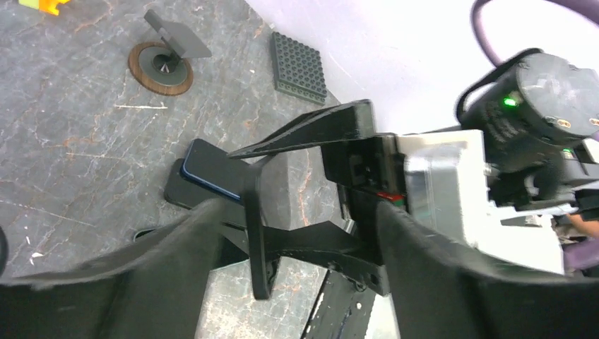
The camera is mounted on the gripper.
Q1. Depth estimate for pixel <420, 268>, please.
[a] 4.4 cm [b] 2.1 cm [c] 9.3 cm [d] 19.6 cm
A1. [c] 9.3 cm

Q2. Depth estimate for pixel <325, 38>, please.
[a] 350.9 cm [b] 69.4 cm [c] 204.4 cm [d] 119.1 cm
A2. [b] 69.4 cm

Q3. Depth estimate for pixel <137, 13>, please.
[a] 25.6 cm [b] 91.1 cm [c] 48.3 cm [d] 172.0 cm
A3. [c] 48.3 cm

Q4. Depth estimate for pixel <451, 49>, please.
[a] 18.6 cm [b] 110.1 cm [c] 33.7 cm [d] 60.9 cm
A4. [d] 60.9 cm

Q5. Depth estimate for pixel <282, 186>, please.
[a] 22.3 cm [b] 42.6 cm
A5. [a] 22.3 cm

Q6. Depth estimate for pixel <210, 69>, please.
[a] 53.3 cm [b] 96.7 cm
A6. [a] 53.3 cm

